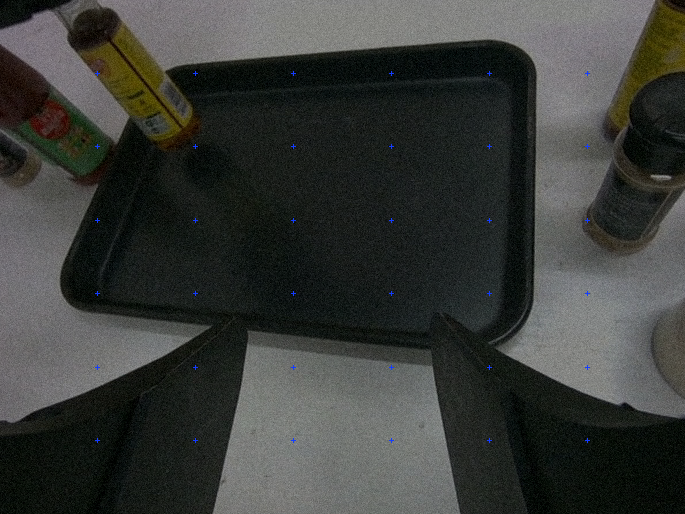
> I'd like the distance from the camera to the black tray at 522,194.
0.284 m
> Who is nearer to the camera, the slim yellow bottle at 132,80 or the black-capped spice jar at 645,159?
the black-capped spice jar
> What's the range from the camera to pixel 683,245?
0.264 m
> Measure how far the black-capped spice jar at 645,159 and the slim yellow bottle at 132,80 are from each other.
0.324 m
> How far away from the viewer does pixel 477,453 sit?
0.095 m
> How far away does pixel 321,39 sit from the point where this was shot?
0.426 m
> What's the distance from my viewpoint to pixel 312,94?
0.397 m
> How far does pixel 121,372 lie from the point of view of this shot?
0.328 m
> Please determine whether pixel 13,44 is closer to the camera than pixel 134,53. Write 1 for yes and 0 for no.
0
